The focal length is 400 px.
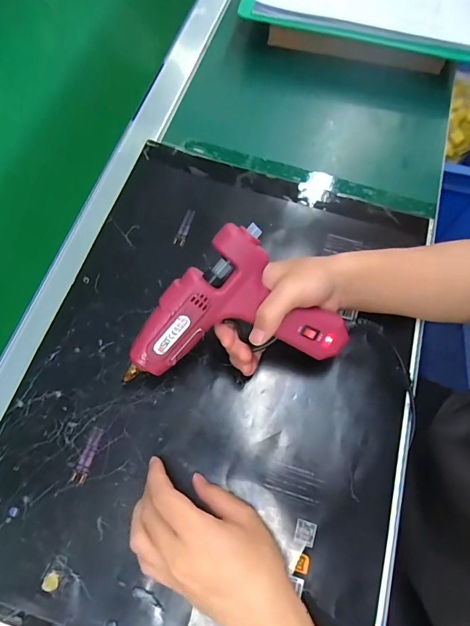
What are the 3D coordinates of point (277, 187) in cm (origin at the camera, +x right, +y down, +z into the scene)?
(5.1, -15.0, 48.0)

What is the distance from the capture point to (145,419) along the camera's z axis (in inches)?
14.60

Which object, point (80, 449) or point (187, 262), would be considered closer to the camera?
point (80, 449)

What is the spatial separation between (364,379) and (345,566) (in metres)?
0.160

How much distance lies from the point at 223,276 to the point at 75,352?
0.571ft

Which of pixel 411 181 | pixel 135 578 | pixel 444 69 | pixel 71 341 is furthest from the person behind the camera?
pixel 444 69

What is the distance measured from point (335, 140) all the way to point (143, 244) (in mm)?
282

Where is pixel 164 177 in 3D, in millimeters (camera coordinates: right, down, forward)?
(-83, -159, 469)

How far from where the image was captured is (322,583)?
1.069 ft

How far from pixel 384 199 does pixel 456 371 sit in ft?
1.807

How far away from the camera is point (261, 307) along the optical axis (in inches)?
12.57

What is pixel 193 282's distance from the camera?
321 millimetres

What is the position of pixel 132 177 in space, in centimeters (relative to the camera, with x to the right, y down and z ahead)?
(-11.9, -15.6, 46.1)

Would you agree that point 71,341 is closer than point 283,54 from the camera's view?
Yes

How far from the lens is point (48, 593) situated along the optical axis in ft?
1.030

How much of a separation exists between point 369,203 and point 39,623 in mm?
509

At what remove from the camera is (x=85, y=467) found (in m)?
0.353

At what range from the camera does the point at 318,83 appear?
0.555 metres

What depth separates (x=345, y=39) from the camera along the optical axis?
1.724 ft

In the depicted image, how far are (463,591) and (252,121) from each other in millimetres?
525

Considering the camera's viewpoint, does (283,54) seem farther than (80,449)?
Yes

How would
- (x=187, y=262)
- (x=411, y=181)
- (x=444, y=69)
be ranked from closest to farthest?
(x=187, y=262) < (x=411, y=181) < (x=444, y=69)

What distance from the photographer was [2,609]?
30.7 cm
